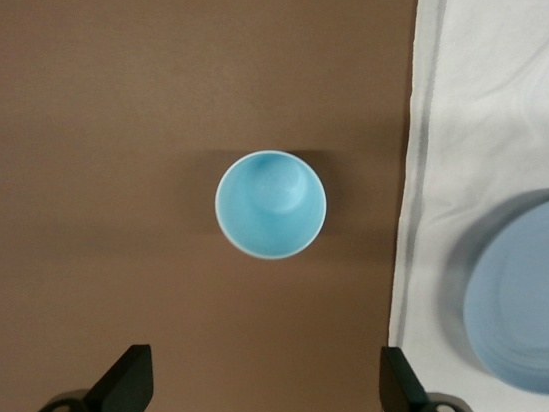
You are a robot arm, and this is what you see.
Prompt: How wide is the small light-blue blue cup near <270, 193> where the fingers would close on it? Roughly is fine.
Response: approx. 83 millimetres

